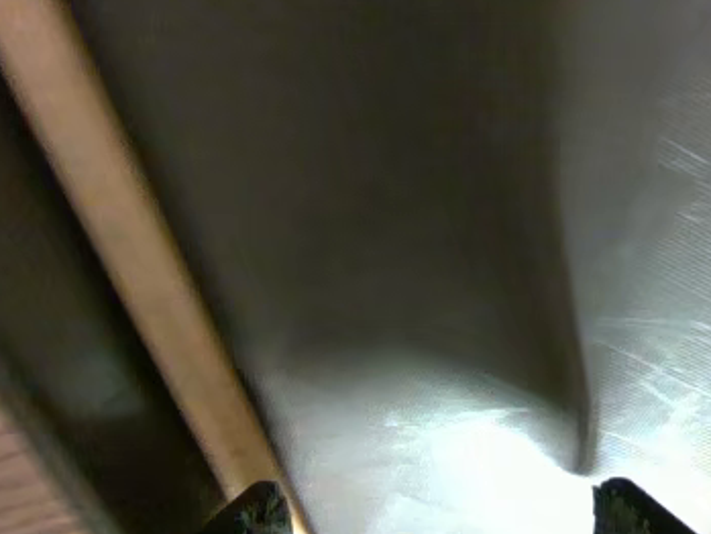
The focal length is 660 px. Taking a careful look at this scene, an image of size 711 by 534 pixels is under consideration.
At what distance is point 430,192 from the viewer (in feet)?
0.278

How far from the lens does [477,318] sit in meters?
0.092

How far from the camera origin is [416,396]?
0.097m

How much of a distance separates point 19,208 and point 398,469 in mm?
65

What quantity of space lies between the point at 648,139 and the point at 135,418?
0.272ft

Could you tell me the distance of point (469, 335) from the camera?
93 millimetres

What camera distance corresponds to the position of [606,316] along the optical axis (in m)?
0.090

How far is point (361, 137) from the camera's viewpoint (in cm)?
8.3

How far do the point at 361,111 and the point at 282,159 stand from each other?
12 millimetres

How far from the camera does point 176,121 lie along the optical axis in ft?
0.275

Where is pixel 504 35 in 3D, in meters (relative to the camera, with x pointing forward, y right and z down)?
(0.076, 0.017, -0.027)

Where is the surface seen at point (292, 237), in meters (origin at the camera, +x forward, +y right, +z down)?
(0.089, -0.008, -0.004)

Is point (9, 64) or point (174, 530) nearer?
point (9, 64)

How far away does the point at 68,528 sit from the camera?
0.113 meters

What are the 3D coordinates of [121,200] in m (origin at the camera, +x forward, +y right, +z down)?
(0.087, -0.029, -0.008)

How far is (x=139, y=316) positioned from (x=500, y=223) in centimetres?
5.0

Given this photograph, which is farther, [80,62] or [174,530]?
[174,530]

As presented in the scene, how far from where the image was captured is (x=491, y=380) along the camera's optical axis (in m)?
0.095

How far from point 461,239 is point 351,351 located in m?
0.023

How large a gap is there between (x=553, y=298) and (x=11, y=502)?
0.091 meters

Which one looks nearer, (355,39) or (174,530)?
(355,39)
